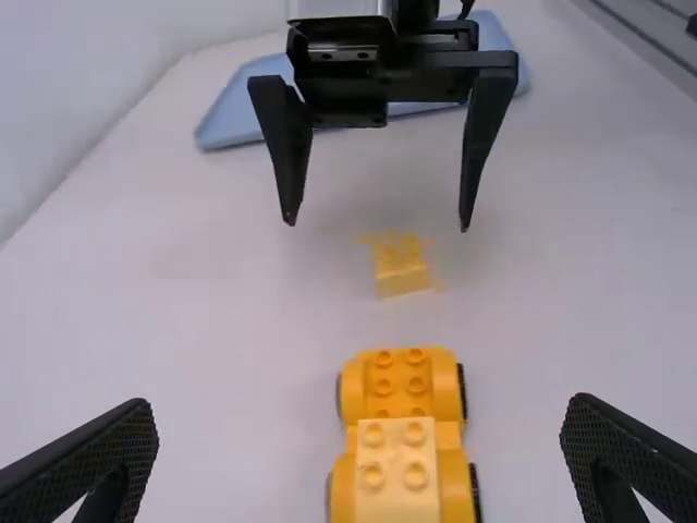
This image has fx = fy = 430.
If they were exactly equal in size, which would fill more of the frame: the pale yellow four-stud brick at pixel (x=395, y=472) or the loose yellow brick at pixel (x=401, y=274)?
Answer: The pale yellow four-stud brick
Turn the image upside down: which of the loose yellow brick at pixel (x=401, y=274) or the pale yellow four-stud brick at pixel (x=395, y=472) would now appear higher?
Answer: The pale yellow four-stud brick
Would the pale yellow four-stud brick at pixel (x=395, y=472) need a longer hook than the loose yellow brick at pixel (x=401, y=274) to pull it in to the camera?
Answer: No
